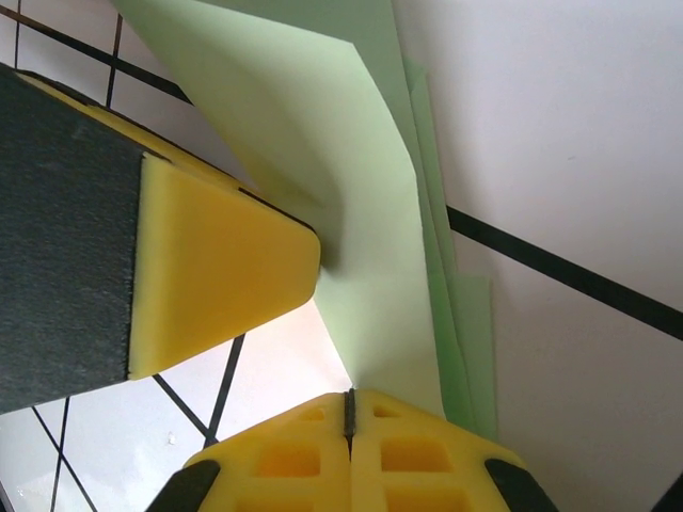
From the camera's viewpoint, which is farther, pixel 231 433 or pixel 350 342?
pixel 231 433

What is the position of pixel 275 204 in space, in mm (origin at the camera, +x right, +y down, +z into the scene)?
(-17, -15, 112)

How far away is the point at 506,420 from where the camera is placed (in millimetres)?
83

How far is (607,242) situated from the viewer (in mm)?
70

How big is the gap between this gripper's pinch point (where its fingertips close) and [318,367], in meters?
0.020

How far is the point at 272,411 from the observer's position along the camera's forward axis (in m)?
0.122

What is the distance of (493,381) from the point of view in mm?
84

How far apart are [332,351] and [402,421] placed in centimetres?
3.5

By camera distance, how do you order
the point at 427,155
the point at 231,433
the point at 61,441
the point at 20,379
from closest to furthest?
the point at 20,379, the point at 427,155, the point at 231,433, the point at 61,441

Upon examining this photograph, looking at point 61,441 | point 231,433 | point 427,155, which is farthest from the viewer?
point 61,441

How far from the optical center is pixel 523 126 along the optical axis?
0.250 feet

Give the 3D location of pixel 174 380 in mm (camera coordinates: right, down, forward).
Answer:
(-60, 43, 152)

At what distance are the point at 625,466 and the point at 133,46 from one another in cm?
18.3

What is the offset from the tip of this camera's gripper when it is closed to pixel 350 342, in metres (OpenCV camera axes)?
(0.000, -0.014, 0.009)

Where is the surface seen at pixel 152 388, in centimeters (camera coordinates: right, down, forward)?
(-7.3, 4.9, 16.2)

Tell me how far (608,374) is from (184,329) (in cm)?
7.2

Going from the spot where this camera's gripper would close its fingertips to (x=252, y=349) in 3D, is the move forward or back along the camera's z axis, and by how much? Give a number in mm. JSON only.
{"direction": "forward", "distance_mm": 32}

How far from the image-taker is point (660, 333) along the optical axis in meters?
0.067

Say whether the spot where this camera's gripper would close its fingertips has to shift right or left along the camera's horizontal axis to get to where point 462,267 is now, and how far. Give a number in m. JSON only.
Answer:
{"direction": "right", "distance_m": 0.023}

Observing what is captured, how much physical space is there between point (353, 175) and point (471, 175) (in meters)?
0.027

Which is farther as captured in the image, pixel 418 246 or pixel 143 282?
pixel 418 246

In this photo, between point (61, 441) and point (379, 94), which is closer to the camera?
point (379, 94)

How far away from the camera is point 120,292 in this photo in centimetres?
6.4

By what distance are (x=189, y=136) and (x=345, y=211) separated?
67 millimetres

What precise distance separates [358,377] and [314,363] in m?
0.014

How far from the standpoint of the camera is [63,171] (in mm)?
62

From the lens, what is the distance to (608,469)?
7.3 cm
